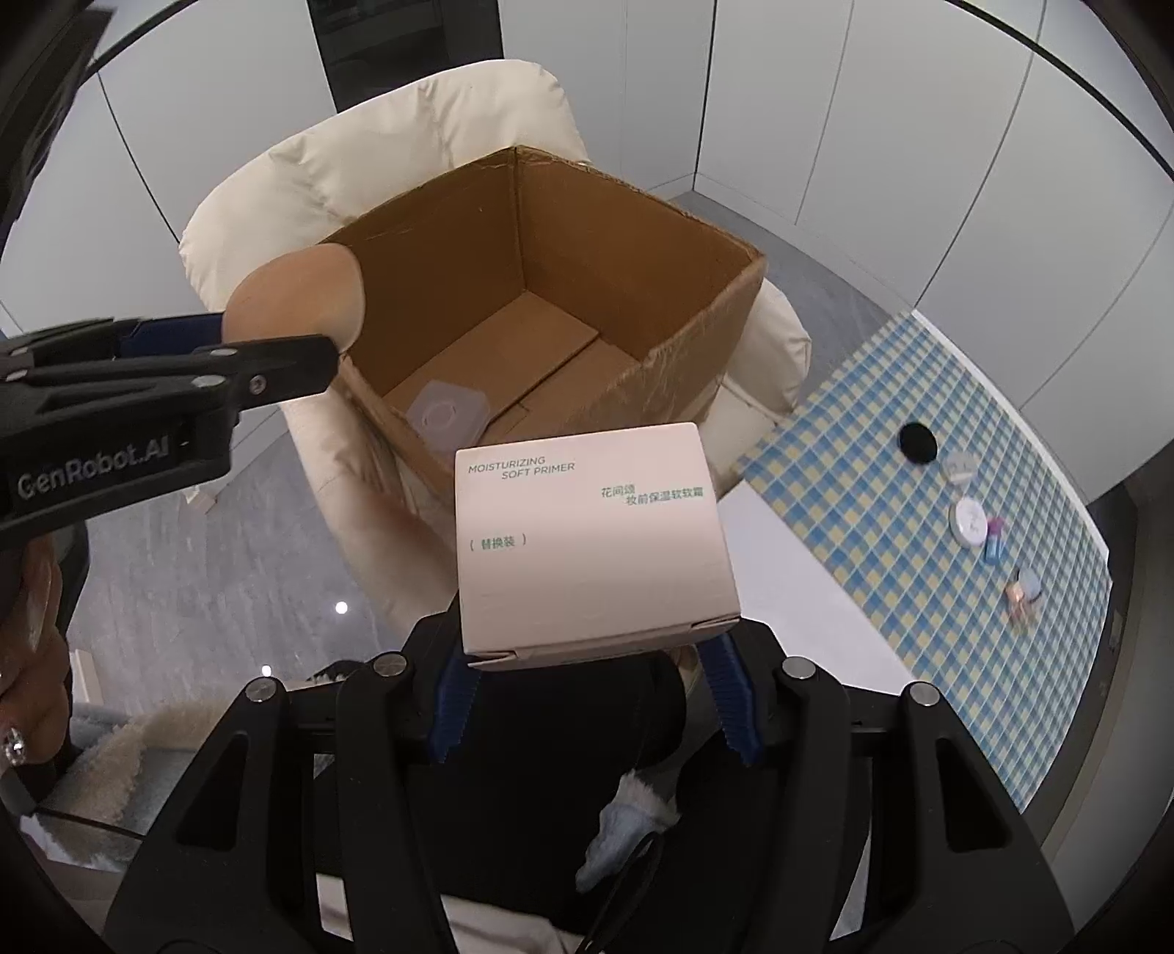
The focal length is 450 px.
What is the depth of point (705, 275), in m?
0.35
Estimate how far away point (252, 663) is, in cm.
72.1
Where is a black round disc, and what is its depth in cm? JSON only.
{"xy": [918, 442], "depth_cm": 41.1}
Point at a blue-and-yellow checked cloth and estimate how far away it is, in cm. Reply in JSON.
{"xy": [976, 456], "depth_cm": 41.2}
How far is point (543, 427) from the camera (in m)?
0.47
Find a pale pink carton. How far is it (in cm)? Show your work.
Pixel: (591, 544)
Opposite edges: (457, 563), (723, 529)
Size in pixels = √((723 - 457)² + (563 - 529)²) = 268 px
True size ≈ 5.1 cm
Distance = focal length × true size / size in pixels = 450 × 5.1 / 268 = 8.6 cm
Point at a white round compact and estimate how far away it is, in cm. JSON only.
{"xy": [969, 519], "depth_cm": 36.0}
